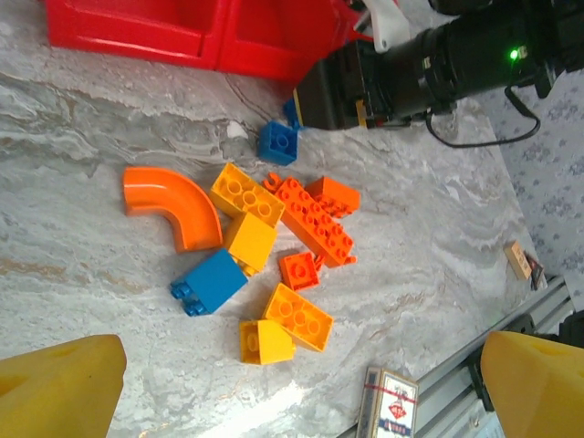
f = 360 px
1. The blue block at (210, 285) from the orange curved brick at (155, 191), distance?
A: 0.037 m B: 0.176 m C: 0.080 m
C
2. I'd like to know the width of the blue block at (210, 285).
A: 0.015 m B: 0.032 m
B
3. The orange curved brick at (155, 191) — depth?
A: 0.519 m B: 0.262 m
B
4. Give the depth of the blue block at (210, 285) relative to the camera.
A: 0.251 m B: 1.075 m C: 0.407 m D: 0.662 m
A
